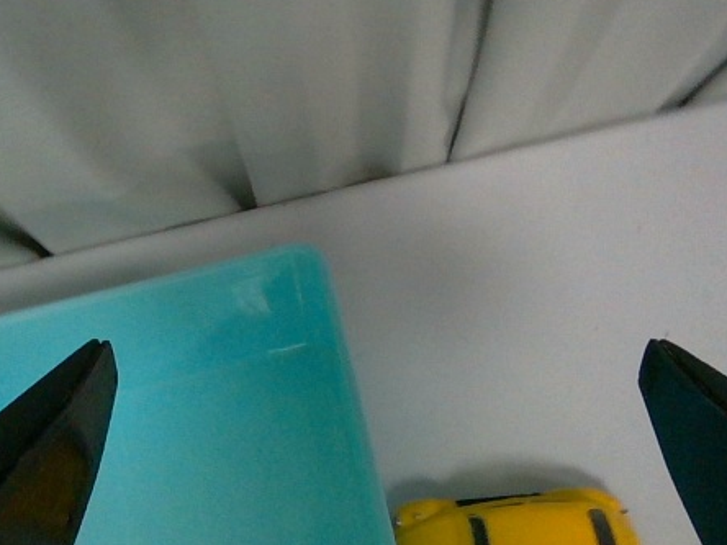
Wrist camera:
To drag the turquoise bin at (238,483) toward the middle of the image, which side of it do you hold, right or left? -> right
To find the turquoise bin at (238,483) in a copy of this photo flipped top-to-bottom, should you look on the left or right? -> left
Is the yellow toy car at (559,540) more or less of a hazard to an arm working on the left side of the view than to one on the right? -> less
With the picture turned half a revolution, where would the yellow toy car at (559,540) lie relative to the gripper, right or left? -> left
